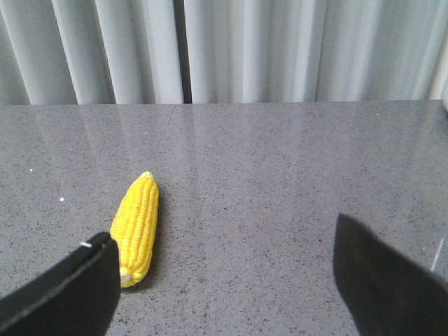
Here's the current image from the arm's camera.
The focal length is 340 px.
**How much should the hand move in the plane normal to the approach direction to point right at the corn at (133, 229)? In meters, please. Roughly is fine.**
0.10 to the left, 0.13 down

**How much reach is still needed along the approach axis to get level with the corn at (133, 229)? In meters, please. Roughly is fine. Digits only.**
0.22

